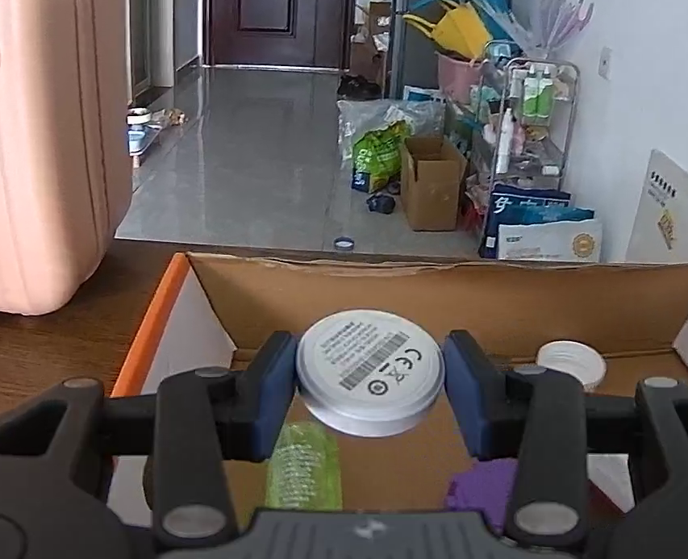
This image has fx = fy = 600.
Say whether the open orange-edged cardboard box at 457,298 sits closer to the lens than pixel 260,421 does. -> no
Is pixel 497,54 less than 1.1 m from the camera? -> no
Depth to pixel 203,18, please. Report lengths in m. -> 4.257 m
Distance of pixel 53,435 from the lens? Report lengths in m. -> 0.089 m
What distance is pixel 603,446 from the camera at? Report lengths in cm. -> 9.7 cm
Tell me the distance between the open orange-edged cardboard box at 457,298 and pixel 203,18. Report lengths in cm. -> 454.9 cm
